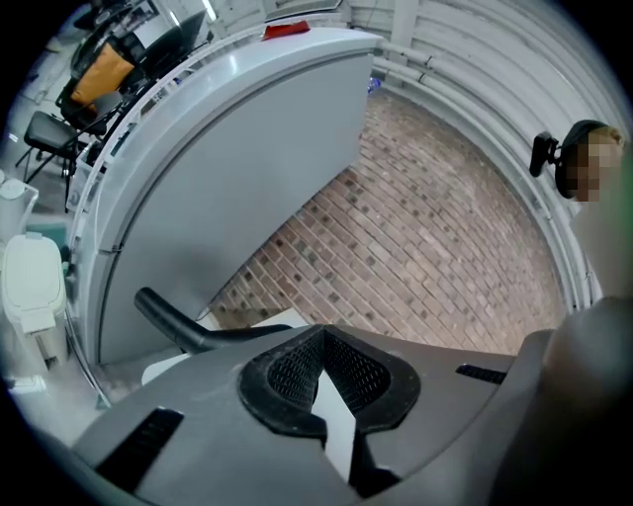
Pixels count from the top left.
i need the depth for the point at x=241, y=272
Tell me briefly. The estimated depth of the point at x=241, y=272 from the camera is 69.1 cm.
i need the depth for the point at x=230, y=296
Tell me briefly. The estimated depth of the point at x=230, y=296 from the camera is 67.4 cm.
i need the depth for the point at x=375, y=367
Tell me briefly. The estimated depth of the point at x=375, y=367 from the camera is 6.0 cm.
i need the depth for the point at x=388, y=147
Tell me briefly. The estimated depth of the point at x=388, y=147 from the camera is 73.7 cm.
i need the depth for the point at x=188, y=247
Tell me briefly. The estimated depth of the point at x=188, y=247 from the camera is 32.8 cm.
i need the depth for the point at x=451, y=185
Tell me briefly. The estimated depth of the point at x=451, y=185 from the camera is 66.1 cm.
